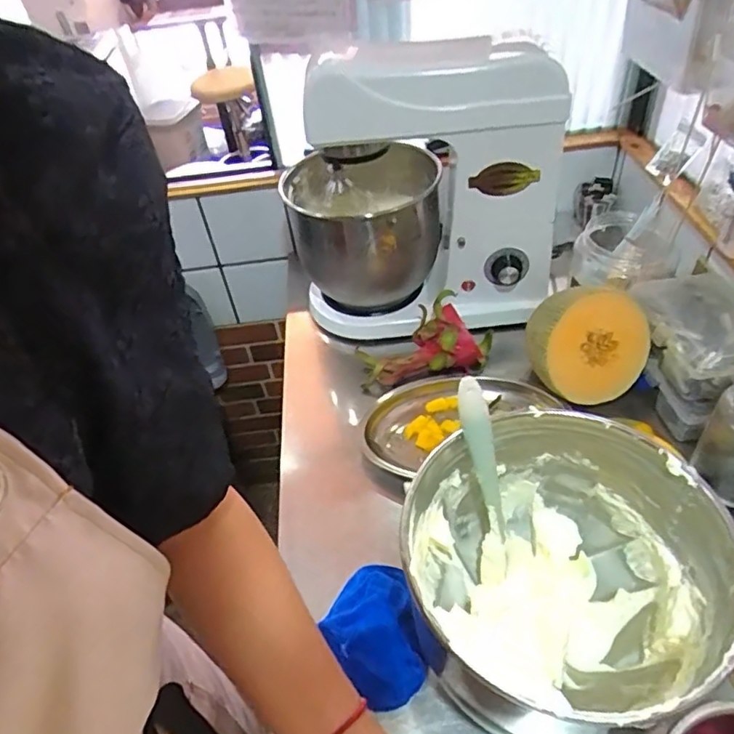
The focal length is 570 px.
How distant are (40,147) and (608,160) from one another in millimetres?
982

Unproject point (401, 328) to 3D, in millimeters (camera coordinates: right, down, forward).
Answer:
(52, -58, 860)

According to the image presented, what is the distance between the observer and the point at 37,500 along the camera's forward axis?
8.09 inches

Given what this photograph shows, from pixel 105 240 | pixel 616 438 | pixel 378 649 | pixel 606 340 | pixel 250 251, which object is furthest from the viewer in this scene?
pixel 250 251

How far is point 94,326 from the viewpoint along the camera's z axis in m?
0.23

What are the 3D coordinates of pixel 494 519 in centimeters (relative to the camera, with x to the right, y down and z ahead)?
(11.7, 14.0, 52.5)

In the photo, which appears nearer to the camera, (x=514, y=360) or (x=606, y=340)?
(x=606, y=340)

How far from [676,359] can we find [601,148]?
18.29 inches

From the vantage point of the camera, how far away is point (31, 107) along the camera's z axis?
0.20 metres

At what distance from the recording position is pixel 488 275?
2.765 ft

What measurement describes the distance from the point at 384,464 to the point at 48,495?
1.674 ft

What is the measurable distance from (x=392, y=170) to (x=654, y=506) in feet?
1.88

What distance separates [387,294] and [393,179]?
168 mm

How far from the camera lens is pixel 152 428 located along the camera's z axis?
0.882 ft

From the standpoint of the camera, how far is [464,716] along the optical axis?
515mm

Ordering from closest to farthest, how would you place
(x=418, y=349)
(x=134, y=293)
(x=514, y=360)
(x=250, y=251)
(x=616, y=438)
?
(x=134, y=293) < (x=616, y=438) < (x=418, y=349) < (x=514, y=360) < (x=250, y=251)

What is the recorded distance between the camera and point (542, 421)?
19.30 inches

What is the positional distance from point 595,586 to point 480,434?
0.22 meters

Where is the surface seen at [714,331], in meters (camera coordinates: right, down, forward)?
(0.448, -0.045, 0.739)

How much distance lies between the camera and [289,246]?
3.514 feet

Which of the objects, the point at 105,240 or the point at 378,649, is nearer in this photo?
the point at 105,240

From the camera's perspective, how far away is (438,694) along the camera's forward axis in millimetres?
528
